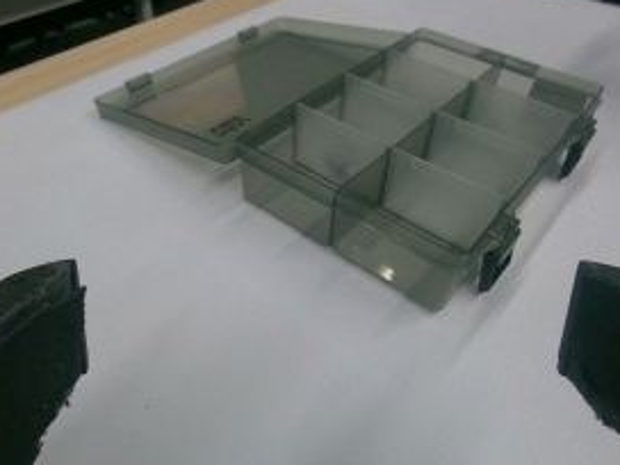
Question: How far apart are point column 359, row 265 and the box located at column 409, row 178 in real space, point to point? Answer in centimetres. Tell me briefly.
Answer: roughly 5cm

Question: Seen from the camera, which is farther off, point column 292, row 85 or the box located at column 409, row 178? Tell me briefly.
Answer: Point column 292, row 85.

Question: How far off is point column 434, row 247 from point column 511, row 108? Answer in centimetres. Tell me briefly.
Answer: It's about 15cm.

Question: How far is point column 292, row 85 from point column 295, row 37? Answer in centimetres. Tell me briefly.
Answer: It comes to 8cm.

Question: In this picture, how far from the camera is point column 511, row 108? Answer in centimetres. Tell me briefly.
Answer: That's 31cm.

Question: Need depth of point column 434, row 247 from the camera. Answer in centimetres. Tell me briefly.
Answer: Maybe 21cm.

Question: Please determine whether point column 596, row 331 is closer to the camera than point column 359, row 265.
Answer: yes

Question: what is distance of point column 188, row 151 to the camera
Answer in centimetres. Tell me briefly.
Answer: Approximately 32cm.

